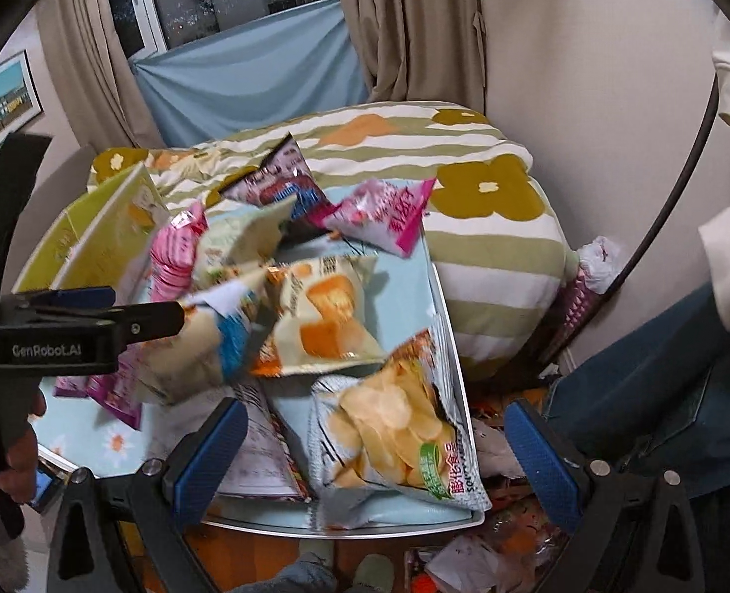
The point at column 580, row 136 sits 60.4 centimetres from the camera.
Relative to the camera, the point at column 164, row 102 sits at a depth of 117.1 centimetres.
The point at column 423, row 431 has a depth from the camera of 12.9 centimetres.
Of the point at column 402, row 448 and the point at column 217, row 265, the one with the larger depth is the point at column 217, row 265.
